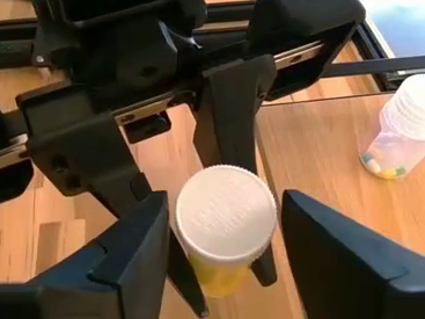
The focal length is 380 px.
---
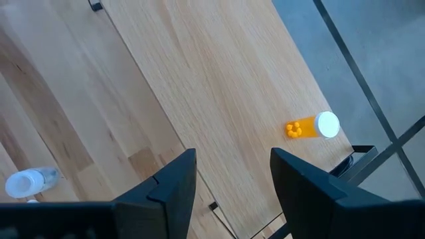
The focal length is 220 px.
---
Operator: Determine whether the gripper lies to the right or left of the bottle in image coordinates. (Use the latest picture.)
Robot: right
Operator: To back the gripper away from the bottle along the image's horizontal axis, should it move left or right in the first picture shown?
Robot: left
